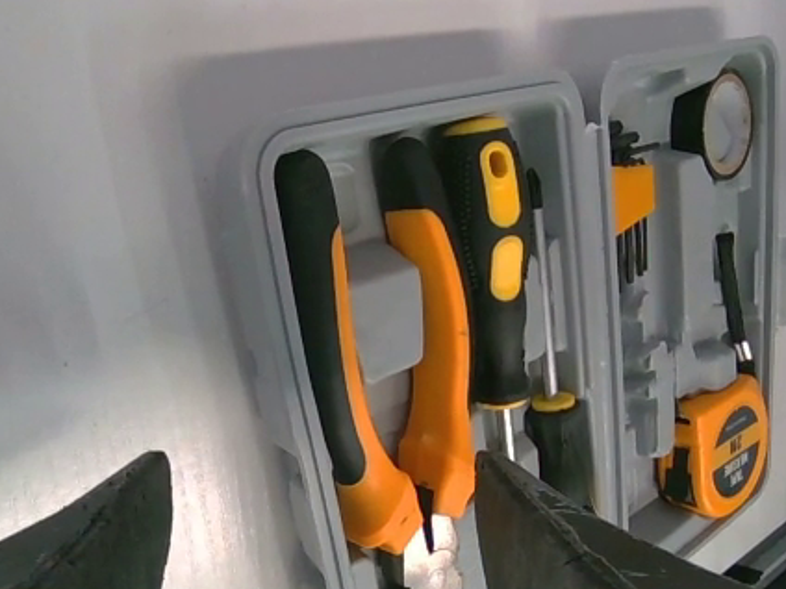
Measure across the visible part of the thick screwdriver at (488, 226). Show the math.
Actual span: about 8.4 cm
Edge pixels: (475, 119), (512, 407)
Span in pixels = sqrt((512 - 475)^2 + (407 - 119)^2) = 290 px
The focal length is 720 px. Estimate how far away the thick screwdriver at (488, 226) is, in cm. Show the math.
Depth = focal length * actual span / span in pixels = 720 * 8.4 / 290 = 20.9 cm
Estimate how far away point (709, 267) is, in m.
0.286
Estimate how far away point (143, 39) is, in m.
0.159
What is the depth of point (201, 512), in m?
0.187
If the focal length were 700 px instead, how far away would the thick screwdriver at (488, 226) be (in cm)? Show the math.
Depth = focal length * actual span / span in pixels = 700 * 8.4 / 290 = 20.3 cm
